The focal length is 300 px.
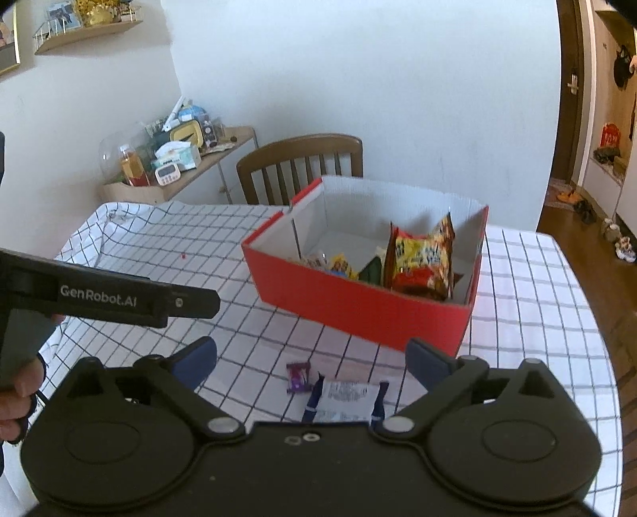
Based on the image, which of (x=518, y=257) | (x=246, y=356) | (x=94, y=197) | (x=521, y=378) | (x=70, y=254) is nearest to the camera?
(x=521, y=378)

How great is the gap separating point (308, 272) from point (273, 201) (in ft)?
2.671

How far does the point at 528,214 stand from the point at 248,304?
1234mm

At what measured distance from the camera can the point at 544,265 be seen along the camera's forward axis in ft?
1.284

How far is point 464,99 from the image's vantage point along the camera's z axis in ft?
2.741

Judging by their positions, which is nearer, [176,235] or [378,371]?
[378,371]

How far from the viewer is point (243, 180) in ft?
3.131

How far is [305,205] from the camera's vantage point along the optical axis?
0.453 meters

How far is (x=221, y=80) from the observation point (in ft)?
3.405

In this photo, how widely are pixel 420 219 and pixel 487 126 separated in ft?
2.620

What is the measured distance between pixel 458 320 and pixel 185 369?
23.3cm

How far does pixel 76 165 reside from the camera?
695 millimetres

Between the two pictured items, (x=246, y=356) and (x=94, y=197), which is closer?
(x=246, y=356)

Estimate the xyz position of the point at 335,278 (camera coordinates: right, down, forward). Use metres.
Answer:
(0.022, 0.007, 0.293)

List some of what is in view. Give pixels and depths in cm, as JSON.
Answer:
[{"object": "tall yellow-red chip bag", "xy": [422, 255], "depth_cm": 30.1}, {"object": "red cardboard box", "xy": [358, 306], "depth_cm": 30.7}, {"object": "small purple candy", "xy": [299, 376], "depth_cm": 31.8}]

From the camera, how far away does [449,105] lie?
0.872 meters

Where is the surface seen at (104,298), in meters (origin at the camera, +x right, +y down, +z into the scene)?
(-0.087, 0.012, 0.101)

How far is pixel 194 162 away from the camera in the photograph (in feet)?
2.935
